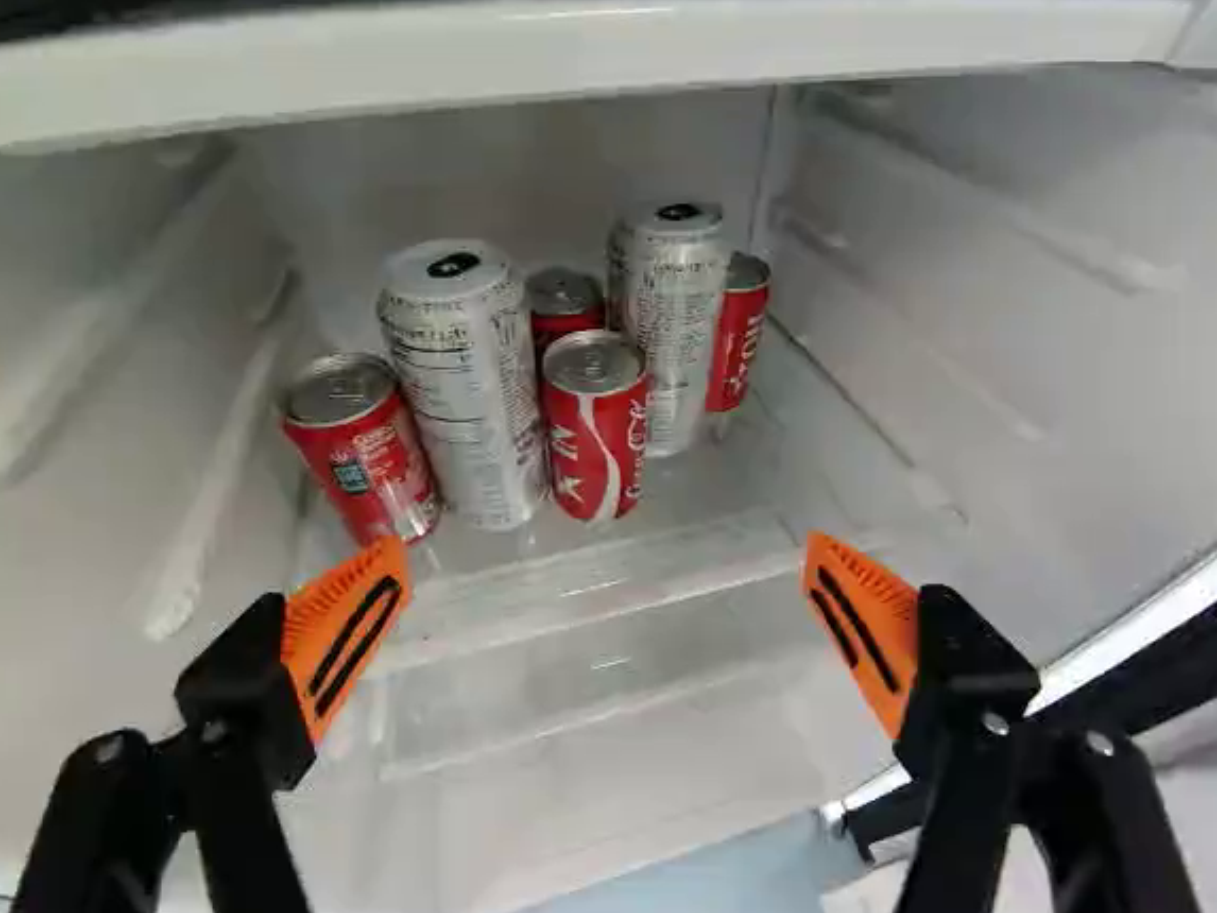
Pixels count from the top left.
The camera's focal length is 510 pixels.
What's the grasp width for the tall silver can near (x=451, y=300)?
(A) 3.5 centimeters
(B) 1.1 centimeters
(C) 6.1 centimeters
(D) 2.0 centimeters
(C) 6.1 centimeters
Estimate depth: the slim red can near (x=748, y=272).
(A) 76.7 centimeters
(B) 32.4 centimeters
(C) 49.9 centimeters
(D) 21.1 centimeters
(B) 32.4 centimeters
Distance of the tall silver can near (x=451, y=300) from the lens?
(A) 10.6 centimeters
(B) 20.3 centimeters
(B) 20.3 centimeters
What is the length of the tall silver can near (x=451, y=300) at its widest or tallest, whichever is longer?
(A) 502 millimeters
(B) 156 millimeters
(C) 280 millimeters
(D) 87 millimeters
(B) 156 millimeters
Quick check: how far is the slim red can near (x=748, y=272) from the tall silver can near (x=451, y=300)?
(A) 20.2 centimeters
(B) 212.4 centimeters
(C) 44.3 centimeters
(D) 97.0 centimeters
(A) 20.2 centimeters
